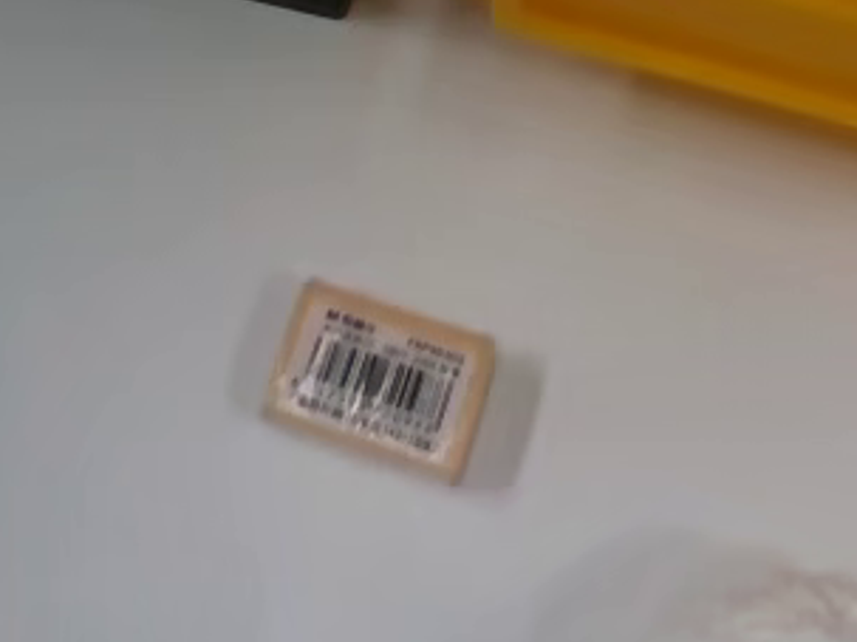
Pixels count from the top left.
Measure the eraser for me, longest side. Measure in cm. Somewhere around 3.2 cm.
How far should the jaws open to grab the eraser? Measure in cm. Close to 2.2 cm.
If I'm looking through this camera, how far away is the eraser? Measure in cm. Around 26.3 cm.
